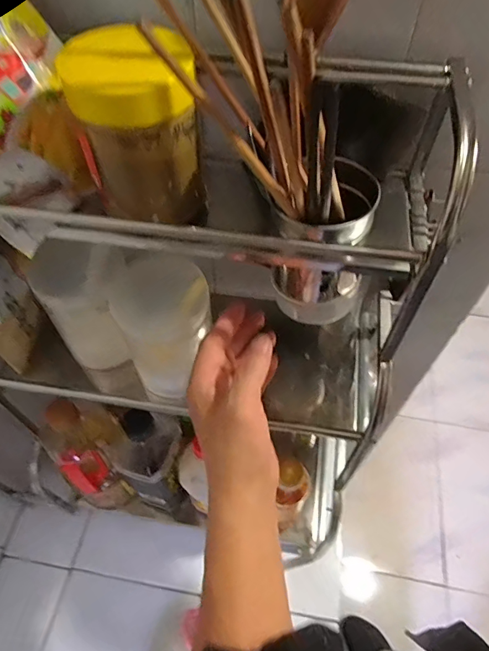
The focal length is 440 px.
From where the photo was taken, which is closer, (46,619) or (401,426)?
(46,619)

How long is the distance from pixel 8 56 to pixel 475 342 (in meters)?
1.764

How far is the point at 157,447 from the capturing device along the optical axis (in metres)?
0.530

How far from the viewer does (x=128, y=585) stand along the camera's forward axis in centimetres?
65.3

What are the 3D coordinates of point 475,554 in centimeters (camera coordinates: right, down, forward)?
(68.1, 67.5, 129.7)

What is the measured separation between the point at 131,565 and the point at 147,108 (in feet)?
2.373

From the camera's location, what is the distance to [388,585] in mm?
1254

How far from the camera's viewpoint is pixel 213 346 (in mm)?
353

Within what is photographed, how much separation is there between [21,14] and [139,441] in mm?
411

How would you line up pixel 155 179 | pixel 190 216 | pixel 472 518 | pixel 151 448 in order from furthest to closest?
pixel 472 518, pixel 151 448, pixel 190 216, pixel 155 179

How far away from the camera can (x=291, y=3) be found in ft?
0.747

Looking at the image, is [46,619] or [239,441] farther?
[46,619]

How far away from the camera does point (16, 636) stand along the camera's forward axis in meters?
0.624

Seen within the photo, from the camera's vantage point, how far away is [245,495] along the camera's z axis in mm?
298

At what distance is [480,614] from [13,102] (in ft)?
5.021

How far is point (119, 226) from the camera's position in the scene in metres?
0.303

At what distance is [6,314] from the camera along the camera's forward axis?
1.396ft

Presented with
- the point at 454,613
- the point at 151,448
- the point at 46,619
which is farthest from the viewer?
the point at 454,613

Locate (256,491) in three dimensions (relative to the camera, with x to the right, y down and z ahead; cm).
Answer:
(0.9, 11.4, 30.3)

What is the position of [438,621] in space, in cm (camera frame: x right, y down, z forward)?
(52.7, 80.5, 119.4)

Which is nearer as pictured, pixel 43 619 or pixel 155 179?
pixel 155 179

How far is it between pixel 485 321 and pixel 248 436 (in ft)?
5.292

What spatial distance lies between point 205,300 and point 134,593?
51.2cm
